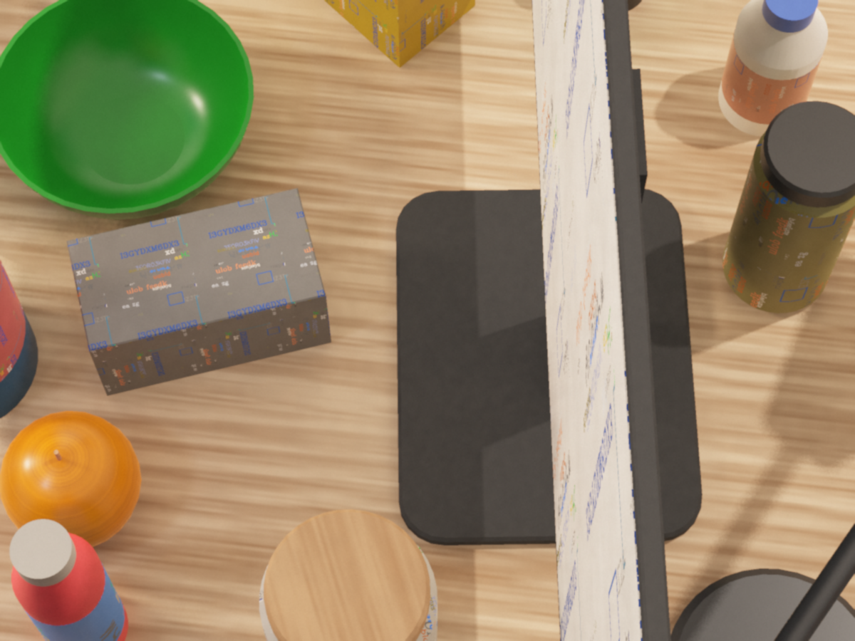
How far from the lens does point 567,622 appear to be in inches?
36.36

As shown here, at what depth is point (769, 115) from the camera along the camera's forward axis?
46.35 inches

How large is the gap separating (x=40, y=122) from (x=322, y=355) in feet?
0.743

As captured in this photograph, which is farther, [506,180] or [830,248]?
[506,180]

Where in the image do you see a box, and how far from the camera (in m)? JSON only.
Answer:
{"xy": [199, 291], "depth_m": 1.086}

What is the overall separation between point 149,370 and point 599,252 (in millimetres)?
445

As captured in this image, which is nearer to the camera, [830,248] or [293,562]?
[293,562]

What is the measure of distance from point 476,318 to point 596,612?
392 millimetres

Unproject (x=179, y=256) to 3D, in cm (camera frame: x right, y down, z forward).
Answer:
(-13.8, -3.6, 109.5)

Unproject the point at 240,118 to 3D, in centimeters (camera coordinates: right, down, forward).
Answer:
(-11.1, -12.0, 116.4)

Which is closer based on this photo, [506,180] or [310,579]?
[310,579]

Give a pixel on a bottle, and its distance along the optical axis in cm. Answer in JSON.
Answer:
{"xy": [771, 61], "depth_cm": 112.9}

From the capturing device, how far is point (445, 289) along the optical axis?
1.149 metres

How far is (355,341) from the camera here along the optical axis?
114.6cm

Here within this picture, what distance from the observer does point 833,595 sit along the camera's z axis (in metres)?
0.827

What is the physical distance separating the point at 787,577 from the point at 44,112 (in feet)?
1.701

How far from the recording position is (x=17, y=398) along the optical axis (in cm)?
112.5

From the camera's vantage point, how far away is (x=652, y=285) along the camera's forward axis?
1.149m

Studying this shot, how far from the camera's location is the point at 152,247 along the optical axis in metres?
1.097
